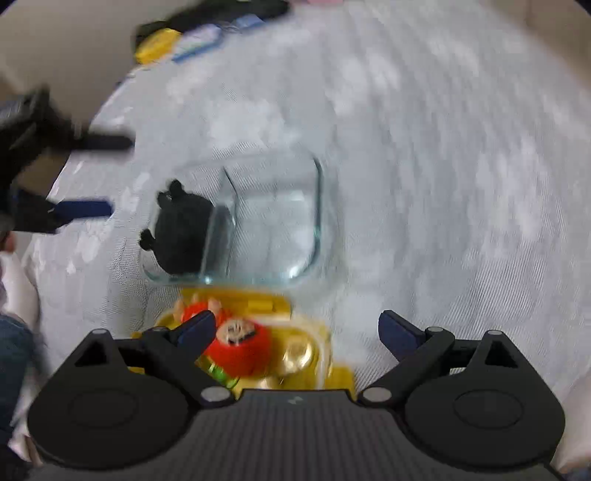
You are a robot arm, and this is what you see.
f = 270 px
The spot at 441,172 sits 28.4 centimetres from the camera.
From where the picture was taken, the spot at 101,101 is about 131.6 centimetres away.
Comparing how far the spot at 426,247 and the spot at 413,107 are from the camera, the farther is the spot at 413,107.
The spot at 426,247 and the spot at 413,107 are 22.3 centimetres apart.
